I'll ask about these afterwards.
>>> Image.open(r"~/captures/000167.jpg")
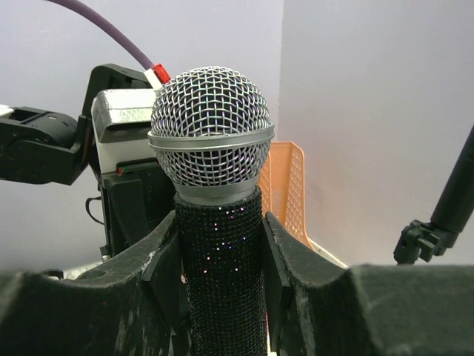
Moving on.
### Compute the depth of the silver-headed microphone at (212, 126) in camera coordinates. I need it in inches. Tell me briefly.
Somewhere near 4.1 in.

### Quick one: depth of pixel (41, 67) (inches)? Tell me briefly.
22.2 in or so.

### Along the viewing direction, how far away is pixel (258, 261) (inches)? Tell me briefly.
Roughly 5.1 in from the viewpoint.

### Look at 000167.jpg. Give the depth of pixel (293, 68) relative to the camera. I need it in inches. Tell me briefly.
About 30.5 in from the camera.

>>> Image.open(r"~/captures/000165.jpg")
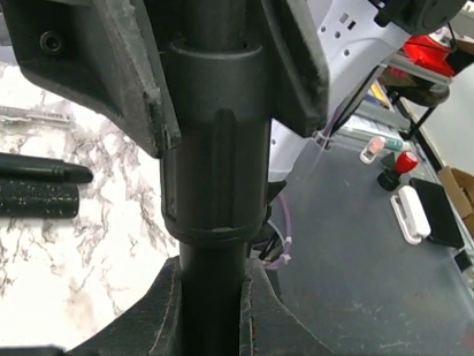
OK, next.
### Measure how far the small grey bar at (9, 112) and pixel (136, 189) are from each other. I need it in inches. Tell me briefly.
Around 7.5 in.

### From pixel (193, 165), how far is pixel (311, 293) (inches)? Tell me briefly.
Roughly 21.3 in in a straight line.

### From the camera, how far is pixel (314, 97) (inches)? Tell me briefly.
3.6 in.

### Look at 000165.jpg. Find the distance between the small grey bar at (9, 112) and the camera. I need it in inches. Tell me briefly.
Somewhere near 23.3 in.

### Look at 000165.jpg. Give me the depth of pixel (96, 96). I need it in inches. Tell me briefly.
4.3 in.

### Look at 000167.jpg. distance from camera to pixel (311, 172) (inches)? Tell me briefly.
I'd estimate 31.0 in.

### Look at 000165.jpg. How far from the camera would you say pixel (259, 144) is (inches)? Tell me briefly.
3.7 in from the camera.

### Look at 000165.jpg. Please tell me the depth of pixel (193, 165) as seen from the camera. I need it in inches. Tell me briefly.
Somewhere near 3.6 in.

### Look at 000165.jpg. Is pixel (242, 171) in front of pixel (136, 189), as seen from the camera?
yes

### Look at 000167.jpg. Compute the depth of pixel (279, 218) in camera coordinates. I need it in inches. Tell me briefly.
Estimated at 32.0 in.

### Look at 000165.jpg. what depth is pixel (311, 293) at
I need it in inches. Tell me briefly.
Approximately 23.6 in.

